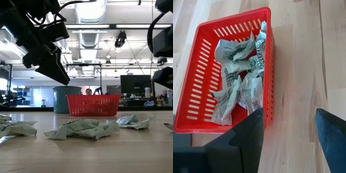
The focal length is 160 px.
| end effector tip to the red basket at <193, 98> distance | 14.7 centimeters. |
